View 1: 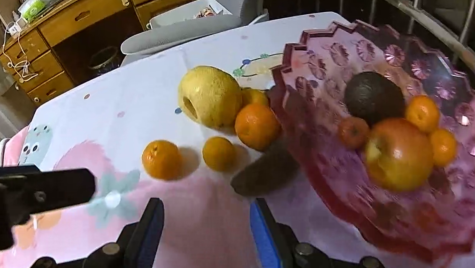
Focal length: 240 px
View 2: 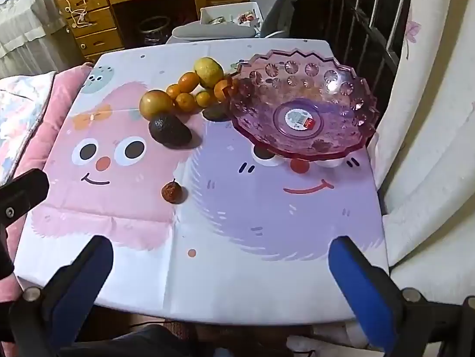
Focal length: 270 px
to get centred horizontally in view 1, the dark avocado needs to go left.
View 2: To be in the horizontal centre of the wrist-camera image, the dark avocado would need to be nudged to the right.
